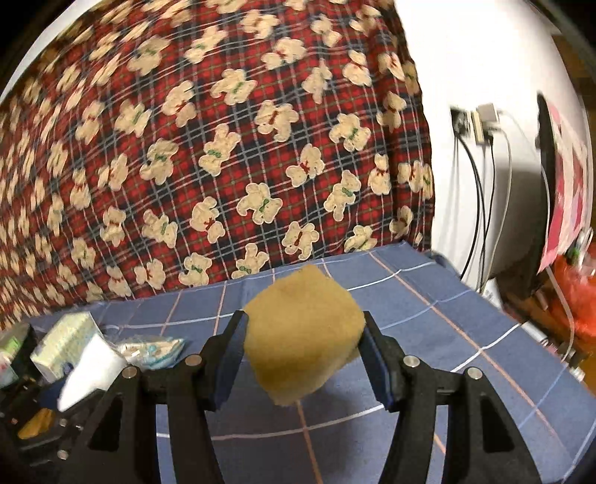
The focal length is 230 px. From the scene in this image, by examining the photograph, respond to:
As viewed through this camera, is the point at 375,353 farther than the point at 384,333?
No

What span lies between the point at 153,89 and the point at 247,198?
269mm

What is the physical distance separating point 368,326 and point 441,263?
0.374 metres

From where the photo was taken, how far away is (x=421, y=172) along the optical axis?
0.364m

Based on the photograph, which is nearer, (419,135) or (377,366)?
(377,366)

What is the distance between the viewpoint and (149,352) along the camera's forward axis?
0.199 metres

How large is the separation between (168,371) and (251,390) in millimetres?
142

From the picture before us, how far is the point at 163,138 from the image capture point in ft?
0.936

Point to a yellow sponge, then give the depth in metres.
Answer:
(303,335), 0.102 metres

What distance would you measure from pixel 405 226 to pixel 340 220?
133 mm

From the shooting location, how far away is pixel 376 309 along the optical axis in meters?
0.270

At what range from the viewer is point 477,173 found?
36.3cm

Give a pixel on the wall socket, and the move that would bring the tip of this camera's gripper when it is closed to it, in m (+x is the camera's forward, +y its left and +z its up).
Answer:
(473, 124), offset (0.252, -0.435, 0.370)

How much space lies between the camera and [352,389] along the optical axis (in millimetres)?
173

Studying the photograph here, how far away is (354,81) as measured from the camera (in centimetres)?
31.4

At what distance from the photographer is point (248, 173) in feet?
1.139

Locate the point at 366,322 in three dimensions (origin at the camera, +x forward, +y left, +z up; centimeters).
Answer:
(10.4, -3.2, -3.2)

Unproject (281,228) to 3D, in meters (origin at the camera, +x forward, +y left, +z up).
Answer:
(0.391, 0.034, 0.048)

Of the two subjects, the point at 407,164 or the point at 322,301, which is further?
the point at 407,164
